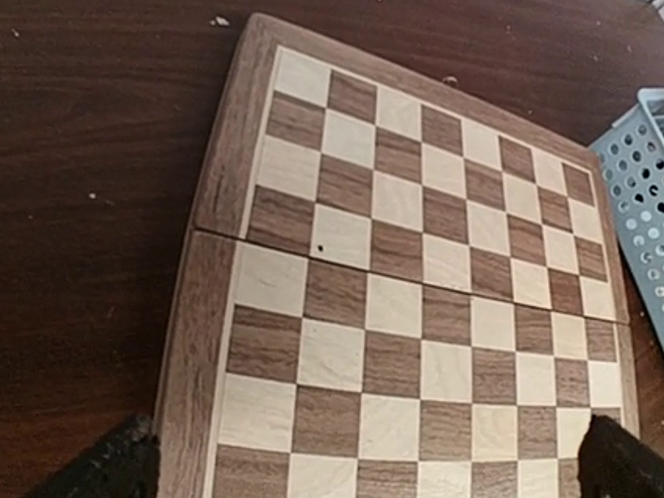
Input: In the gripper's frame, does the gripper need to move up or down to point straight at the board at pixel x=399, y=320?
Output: It's down.
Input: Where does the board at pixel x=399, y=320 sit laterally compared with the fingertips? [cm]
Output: 1.3 cm right, more or less.
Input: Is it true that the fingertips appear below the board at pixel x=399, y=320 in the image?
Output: Yes.
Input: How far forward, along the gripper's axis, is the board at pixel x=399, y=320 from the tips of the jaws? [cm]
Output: 13.3 cm from the fingertips.
